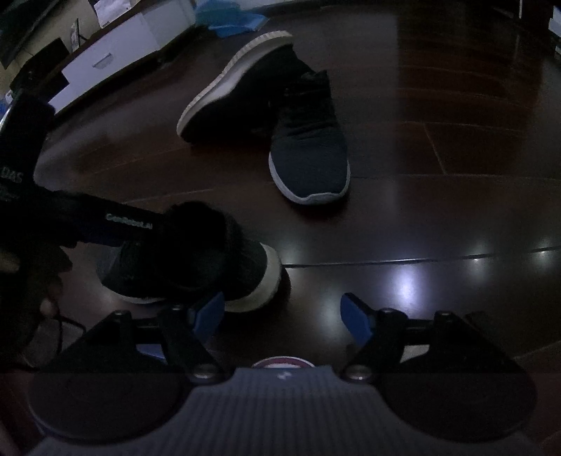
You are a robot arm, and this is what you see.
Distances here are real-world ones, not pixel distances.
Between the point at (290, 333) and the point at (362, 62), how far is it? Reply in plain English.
Around 56.9 centimetres, point to point.
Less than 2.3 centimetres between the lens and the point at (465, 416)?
no
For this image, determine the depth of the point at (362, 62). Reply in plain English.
Around 48.3 centimetres.
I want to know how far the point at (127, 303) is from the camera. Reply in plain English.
Estimated at 30.1 centimetres.
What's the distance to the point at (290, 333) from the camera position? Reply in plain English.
About 24.4 centimetres.
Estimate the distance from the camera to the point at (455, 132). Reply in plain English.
The depth is 32.9 centimetres.
